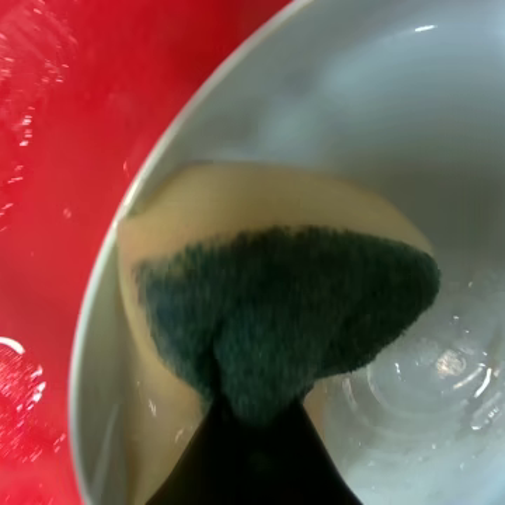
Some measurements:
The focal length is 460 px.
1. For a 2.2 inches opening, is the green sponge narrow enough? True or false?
true
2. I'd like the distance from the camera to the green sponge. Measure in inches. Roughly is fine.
The depth is 3 inches.
